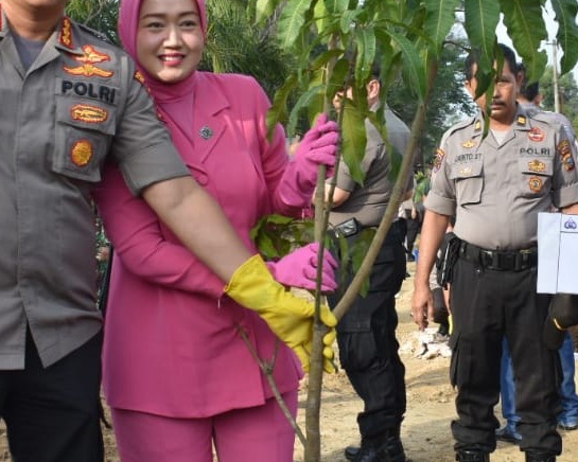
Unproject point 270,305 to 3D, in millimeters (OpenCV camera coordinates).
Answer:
(-41, 173, 2437)

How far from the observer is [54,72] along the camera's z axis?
2.40 metres

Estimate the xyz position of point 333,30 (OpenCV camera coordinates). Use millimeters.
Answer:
(95, -426, 2211)

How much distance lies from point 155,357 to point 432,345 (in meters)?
6.00

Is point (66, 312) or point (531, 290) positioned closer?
point (66, 312)

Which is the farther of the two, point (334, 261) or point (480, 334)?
point (480, 334)

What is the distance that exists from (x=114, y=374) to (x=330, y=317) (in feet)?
2.15

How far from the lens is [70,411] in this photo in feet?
8.06

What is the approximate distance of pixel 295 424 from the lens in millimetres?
2547

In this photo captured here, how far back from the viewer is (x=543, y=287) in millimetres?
2618

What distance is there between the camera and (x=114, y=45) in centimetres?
259

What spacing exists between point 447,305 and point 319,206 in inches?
109

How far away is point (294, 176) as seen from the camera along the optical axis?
2.66m

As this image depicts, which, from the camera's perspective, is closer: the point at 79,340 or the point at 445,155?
the point at 79,340

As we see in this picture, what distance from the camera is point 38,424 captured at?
2.45 metres

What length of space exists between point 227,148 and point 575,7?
3.19 ft

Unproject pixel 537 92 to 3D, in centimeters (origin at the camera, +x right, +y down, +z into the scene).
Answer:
(133, -74, 556)

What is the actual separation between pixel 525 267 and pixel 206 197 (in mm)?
1992

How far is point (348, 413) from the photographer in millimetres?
6491

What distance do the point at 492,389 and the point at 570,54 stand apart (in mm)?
2422

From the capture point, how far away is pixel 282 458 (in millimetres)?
2700
